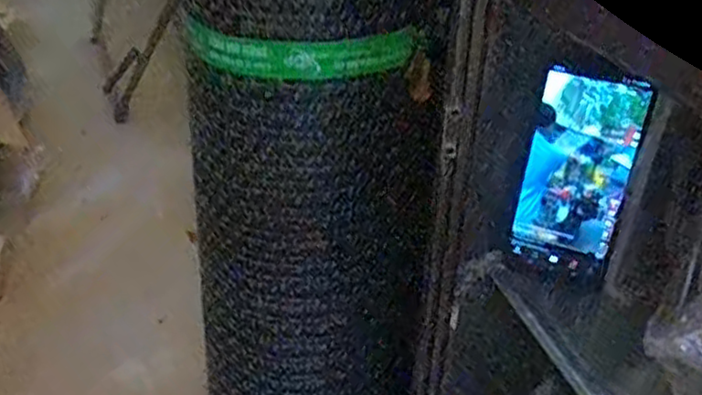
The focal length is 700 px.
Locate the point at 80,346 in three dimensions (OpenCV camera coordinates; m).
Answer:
(-0.567, 0.312, 1.473)

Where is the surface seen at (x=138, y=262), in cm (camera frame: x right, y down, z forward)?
(-49.3, 15.2, 162.9)

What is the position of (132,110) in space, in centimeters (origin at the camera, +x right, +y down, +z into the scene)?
(-76.5, -30.6, 246.0)

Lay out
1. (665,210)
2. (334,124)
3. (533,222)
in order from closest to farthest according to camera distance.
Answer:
1. (665,210)
2. (533,222)
3. (334,124)

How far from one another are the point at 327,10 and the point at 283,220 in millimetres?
184

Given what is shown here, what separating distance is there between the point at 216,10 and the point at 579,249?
337mm

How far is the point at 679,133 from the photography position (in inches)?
17.50

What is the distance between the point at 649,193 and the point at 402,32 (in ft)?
0.748

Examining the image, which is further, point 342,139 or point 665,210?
point 342,139

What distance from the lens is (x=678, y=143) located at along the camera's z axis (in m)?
0.446

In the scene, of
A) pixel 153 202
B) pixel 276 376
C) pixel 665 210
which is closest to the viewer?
pixel 665 210

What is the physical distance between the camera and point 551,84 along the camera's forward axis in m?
0.498

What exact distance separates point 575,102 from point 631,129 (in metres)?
0.042

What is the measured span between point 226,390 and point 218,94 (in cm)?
34.5

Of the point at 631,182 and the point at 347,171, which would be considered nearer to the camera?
the point at 631,182

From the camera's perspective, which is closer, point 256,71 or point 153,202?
point 256,71

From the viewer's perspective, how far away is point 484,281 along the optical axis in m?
0.568

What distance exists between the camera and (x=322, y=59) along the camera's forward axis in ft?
1.809

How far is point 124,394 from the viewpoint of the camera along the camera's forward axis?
4.724 feet

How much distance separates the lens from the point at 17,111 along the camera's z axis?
2.285 m

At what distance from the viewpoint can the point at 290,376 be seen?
0.706m

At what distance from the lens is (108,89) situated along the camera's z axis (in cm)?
248.1
